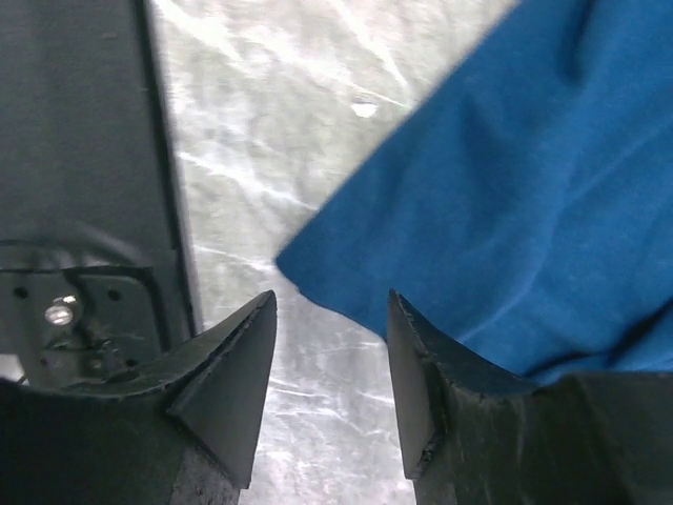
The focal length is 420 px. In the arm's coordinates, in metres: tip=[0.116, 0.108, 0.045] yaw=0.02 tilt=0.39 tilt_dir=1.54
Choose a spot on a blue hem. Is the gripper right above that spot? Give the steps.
Blue hem: at (506, 209)
Spot straight below the gripper: (331, 252)
Gap right in the picture: about 0.071 m
Gap up in the picture: about 0.022 m
Picture right, in the arm's axes = (cos(yaw), sin(yaw)) = (cos(0.02), sin(0.02)) = (1.000, 0.020)
Picture up, in the arm's axes = (-sin(yaw), cos(yaw)) = (-0.020, 1.000)
Move = gap right * picture right + gap up * picture up = 0.071 * (1.000, 0.020) + 0.022 * (-0.020, 1.000) = (0.071, 0.023) m
New position = tip + move = (0.116, 0.108) + (0.071, 0.023) = (0.187, 0.131) m
Distance to move = sqrt(0.071^2 + 0.023^2) = 0.075 m
Lined up (within 0.02 m)? 0.075 >= 0.02, so no
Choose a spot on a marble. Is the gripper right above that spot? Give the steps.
Marble: at (263, 116)
Spot straight below the gripper: (331, 252)
Gap right in the picture: about -0.025 m
Gap up in the picture: about 0.058 m
Picture right, in the arm's axes = (cos(yaw), sin(yaw)) = (cos(0.02), sin(0.02)) = (1.000, 0.020)
Picture up, in the arm's axes = (-sin(yaw), cos(yaw)) = (-0.020, 1.000)
Move = gap right * picture right + gap up * picture up = -0.025 * (1.000, 0.020) + 0.058 * (-0.020, 1.000) = (-0.026, 0.058) m
New position = tip + move = (0.116, 0.108) + (-0.026, 0.058) = (0.090, 0.166) m
Distance to move = sqrt((-0.026)^2 + 0.058^2) = 0.064 m
Lined up (within 0.02 m)? 0.064 >= 0.02, so no
